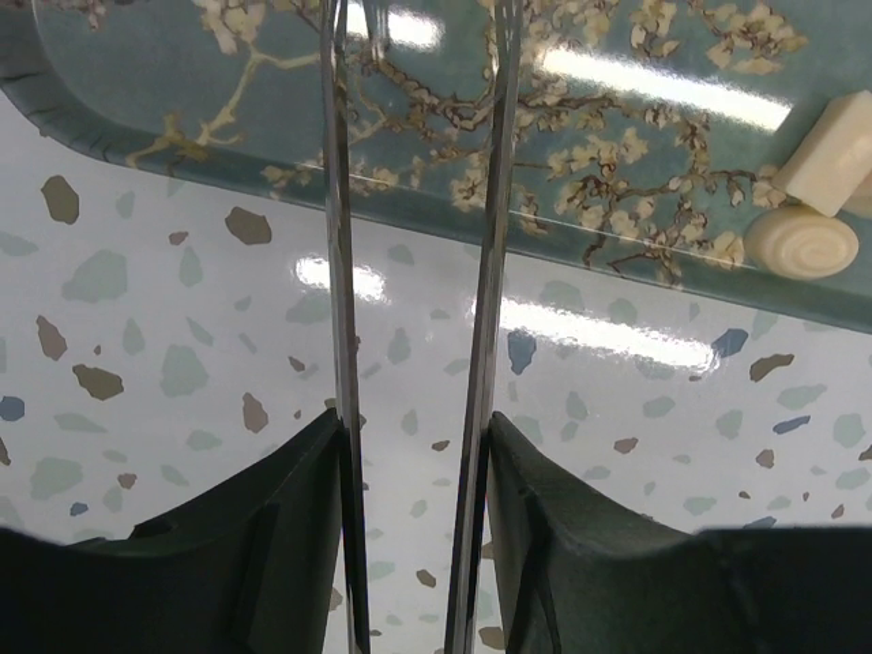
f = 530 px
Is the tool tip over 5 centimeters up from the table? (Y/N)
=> Y
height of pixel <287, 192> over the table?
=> about 1.9 centimeters
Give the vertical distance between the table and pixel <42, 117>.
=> about 1.7 centimeters
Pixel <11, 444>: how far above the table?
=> about 0.0 centimeters
